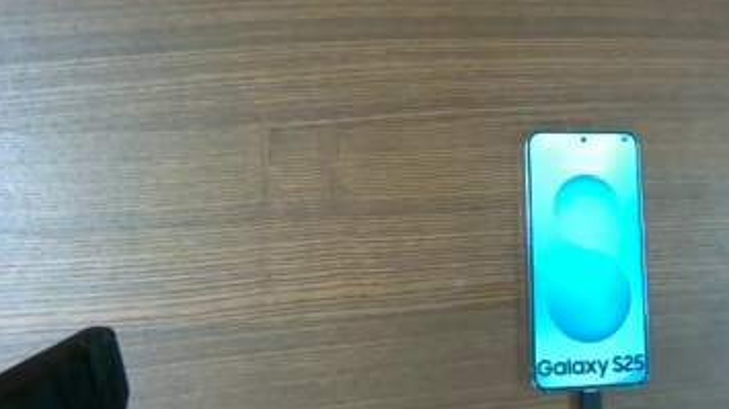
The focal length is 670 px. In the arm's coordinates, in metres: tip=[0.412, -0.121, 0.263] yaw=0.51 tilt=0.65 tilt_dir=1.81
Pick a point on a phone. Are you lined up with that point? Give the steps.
Phone: at (586, 262)
Where the gripper would land if lowered straight down: (348, 272)
Offset right in the image ≈ 0.135 m
Offset up in the image ≈ 0.007 m
Image right, in the arm's axes = (cos(yaw), sin(yaw)) = (cos(0.51), sin(0.51)) = (0.873, 0.488)
Image up, in the arm's axes = (-sin(yaw), cos(yaw)) = (-0.488, 0.873)
Move = offset right × image right + offset up × image up = 0.135 × (0.873, 0.488) + 0.007 × (-0.488, 0.873) = (0.114, 0.072) m
Goal = tip + move = (0.412, -0.121) + (0.114, 0.072) = (0.526, -0.049) m
Length of the move = √(0.114² + 0.072²) = 0.135 m
Lined up (within 0.02 m)? 0.135 ≥ 0.02, so no
